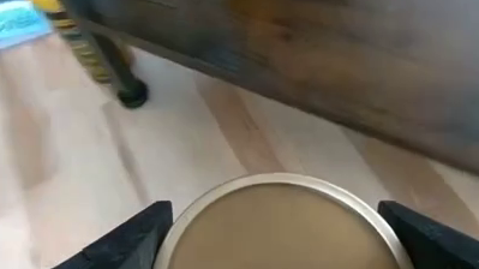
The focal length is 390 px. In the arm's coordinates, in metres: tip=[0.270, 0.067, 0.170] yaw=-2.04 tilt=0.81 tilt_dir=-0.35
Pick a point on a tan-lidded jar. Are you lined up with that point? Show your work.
Tan-lidded jar: at (283, 268)
Where the gripper would land if lowered straight down: (279, 218)
Error right in the picture ~ 0.002 m
Error up in the picture ~ -0.017 m
Picture right, in the arm's axes = (cos(yaw), sin(yaw)) = (cos(-2.04), sin(-2.04)) = (-0.452, -0.892)
Picture up, in the arm's axes = (-sin(yaw), cos(yaw)) = (0.892, -0.452)
Move = error right * picture right + error up * picture up = 0.002 * (-0.452, -0.892) + (-0.017) * (0.892, -0.452) = (-0.016, 0.006) m
New position = tip + move = (0.270, 0.067) + (-0.016, 0.006) = (0.254, 0.073) m
Distance to move = sqrt((-0.016)**2 + 0.006**2) = 0.017 m
Lined up (within 0.02 m)? 0.017 < 0.02, so yes
